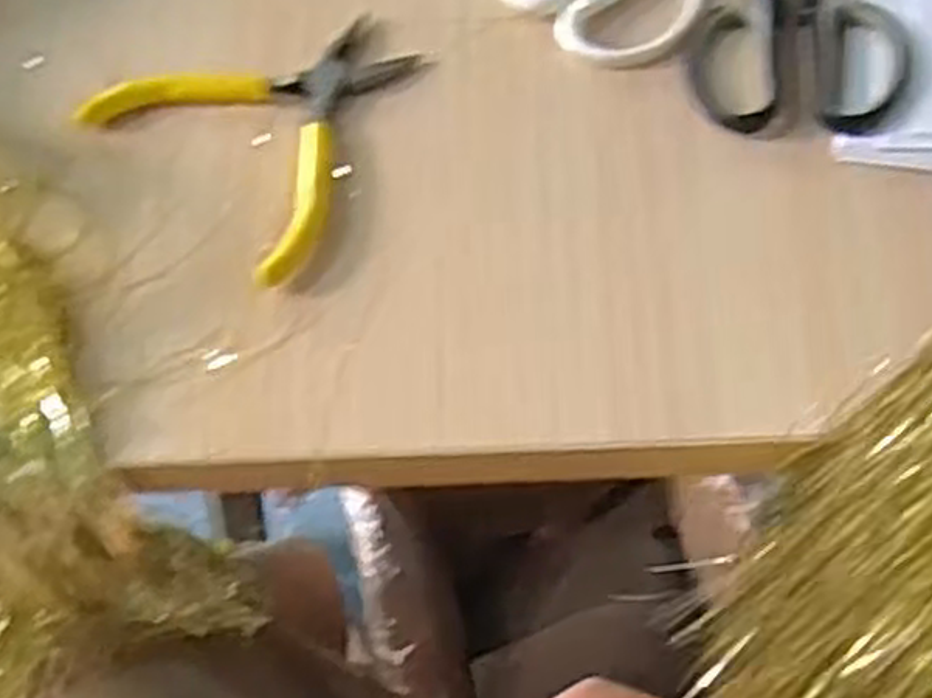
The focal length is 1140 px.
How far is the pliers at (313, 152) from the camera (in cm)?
40.9
